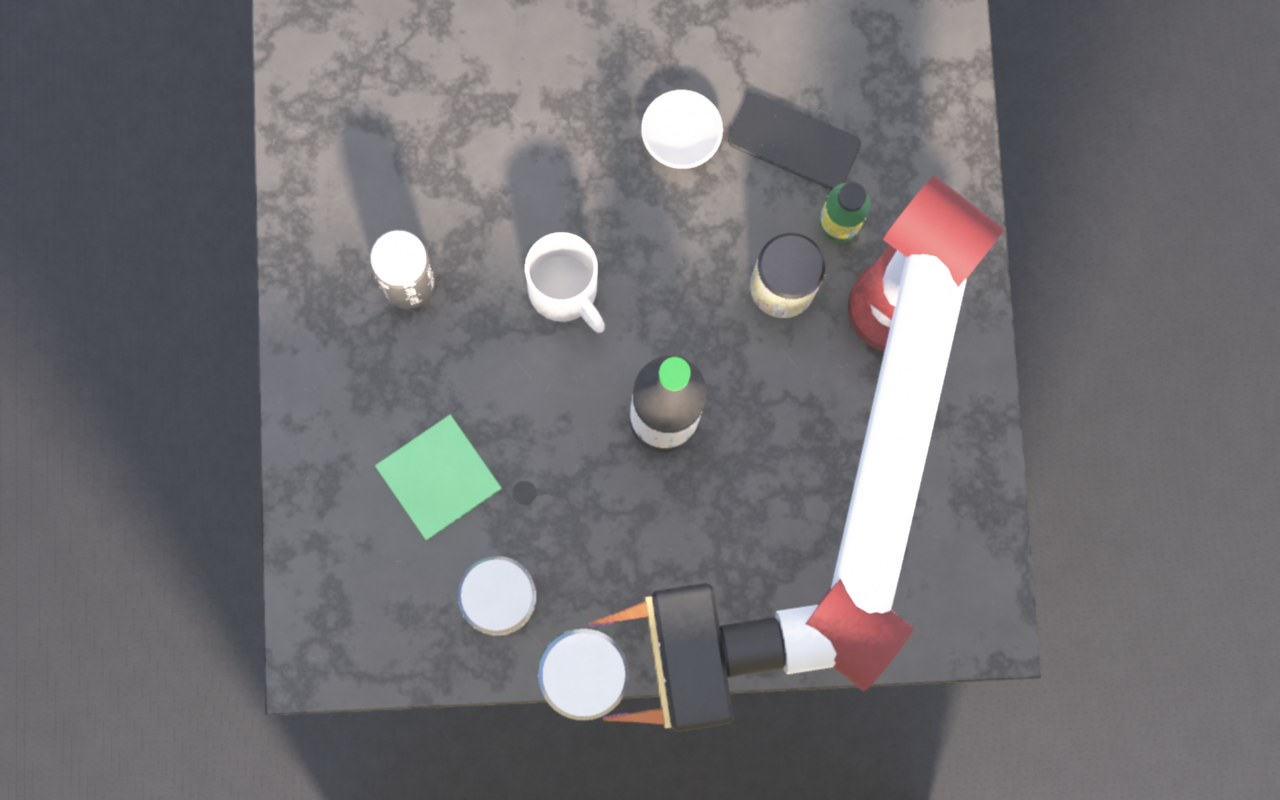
What is the depth value of the surface at (443, 494)? Report lengths in meters. ~2.31 meters
What distance is there between the mug at (563, 279) and the phone at (794, 141)? Report lengths in meters. ~0.31 meters
Tell me how far into the scene the can at (583, 674) sits, measured from the camera. Report lengths in meters. ~1.94 meters
